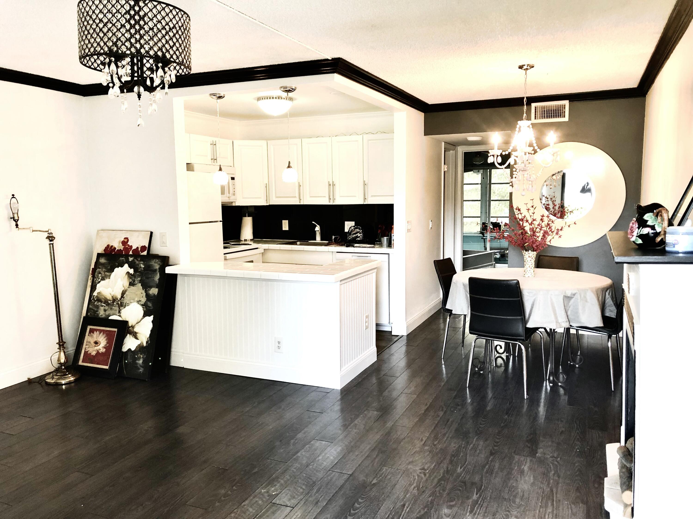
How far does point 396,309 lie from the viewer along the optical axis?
5.84 meters

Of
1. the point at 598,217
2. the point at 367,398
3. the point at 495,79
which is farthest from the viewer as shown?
the point at 598,217

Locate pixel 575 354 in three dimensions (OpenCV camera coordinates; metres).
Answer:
(2.15, 0.89, 5.03)

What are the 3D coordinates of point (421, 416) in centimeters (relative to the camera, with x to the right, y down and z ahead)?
(52, 107, 365)

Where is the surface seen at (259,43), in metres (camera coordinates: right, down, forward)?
(-0.57, -1.41, 3.48)

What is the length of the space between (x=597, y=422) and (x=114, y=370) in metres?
3.71

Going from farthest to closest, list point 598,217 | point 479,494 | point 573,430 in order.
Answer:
1. point 598,217
2. point 573,430
3. point 479,494

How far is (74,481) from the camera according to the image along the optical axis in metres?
2.84

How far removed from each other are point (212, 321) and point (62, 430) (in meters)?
1.44

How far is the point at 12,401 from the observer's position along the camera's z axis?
398cm

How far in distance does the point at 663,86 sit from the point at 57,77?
4796 millimetres

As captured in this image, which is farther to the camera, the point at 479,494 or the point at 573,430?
the point at 573,430

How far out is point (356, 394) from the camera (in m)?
4.06

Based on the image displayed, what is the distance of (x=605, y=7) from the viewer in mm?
2902

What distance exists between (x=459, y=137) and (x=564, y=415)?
3693 mm

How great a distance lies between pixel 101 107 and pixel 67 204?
36.4 inches

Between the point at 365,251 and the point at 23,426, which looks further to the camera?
the point at 365,251

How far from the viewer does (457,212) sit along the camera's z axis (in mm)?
7324

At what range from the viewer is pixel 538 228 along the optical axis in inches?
182

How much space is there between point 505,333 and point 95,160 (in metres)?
3.91

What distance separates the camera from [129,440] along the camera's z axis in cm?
330

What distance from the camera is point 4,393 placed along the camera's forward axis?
13.6ft
